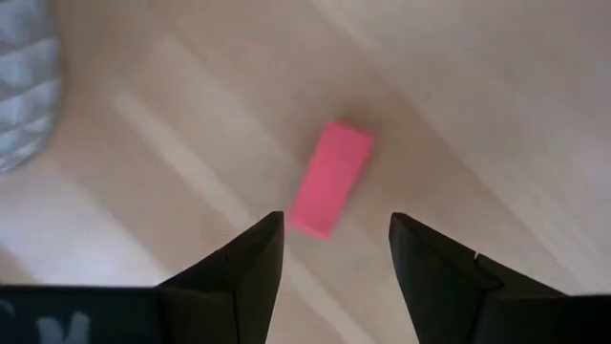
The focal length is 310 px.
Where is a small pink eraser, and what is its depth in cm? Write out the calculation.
Position in the image: (332, 179)
Edges: (307, 234), (352, 126)
Span in the image = √((352 - 307)² + (234 - 126)²) = 117 px
True span ≈ 5.1 cm
Distance from the camera = focal length × true span / span in the image = 310 × 5.1 / 117 = 13.5 cm
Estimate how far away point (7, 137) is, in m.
0.13
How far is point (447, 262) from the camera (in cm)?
7.0
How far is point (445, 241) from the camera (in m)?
0.08
